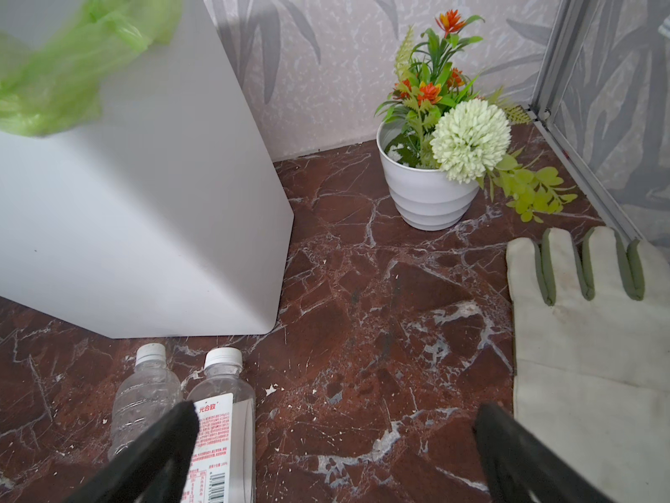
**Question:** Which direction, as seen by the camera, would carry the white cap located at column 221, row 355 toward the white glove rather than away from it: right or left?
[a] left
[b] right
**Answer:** b

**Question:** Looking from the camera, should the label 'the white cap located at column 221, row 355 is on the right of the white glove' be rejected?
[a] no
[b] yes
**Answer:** b

